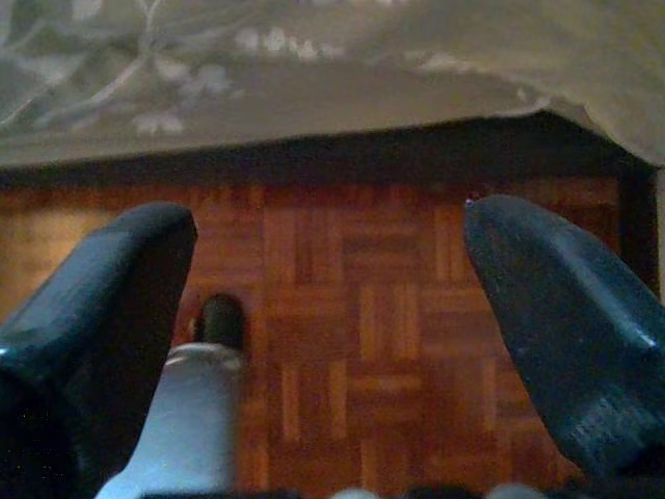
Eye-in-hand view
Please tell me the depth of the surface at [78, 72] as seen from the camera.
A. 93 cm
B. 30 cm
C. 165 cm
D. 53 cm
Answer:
B
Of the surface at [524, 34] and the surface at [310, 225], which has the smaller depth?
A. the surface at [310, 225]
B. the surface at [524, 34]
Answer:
B
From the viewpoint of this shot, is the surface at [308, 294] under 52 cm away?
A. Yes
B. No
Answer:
B
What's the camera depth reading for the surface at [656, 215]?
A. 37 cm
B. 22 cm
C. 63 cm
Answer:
C
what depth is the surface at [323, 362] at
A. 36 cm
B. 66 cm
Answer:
B
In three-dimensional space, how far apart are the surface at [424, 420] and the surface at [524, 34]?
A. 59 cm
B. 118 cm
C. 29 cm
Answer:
A
